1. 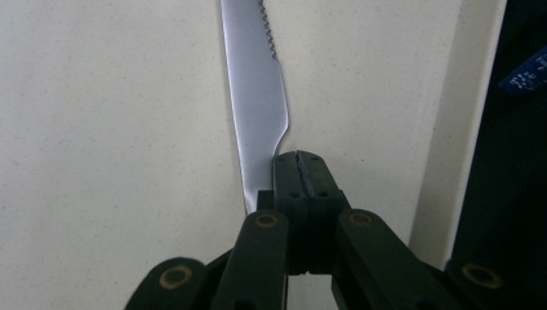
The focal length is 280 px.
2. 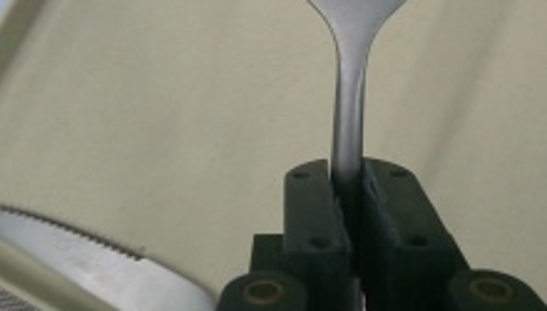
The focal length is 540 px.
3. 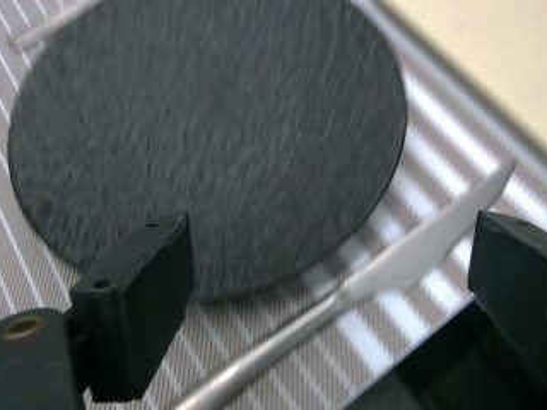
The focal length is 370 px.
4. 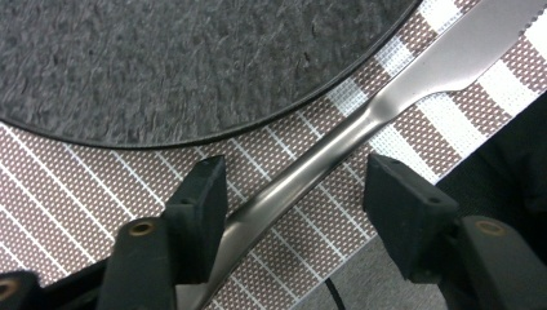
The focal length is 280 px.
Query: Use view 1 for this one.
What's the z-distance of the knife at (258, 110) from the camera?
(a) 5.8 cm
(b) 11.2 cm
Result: b
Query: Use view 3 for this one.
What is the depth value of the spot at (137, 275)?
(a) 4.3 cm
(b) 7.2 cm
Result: b
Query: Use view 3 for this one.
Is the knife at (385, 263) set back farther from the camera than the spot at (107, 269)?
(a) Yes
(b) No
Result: a
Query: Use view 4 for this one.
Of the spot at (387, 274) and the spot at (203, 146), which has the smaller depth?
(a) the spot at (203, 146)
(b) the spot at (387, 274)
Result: a
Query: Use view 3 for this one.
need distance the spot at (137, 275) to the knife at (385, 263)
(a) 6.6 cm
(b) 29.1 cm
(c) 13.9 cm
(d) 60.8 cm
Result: c
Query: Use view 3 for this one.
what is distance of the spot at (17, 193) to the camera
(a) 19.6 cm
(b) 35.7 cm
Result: a
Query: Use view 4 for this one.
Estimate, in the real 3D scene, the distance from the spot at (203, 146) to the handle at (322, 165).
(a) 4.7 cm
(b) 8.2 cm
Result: a
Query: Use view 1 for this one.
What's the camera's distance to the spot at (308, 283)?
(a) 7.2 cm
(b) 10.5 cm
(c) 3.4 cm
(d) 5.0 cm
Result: b
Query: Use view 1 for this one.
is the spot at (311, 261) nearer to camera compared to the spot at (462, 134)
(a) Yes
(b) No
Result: a
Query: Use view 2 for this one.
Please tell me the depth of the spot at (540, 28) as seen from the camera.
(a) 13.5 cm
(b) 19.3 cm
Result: b
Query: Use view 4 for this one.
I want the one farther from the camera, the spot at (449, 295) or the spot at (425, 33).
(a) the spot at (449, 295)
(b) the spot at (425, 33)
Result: b
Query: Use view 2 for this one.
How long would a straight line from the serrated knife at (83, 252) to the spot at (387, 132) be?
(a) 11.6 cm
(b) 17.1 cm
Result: a
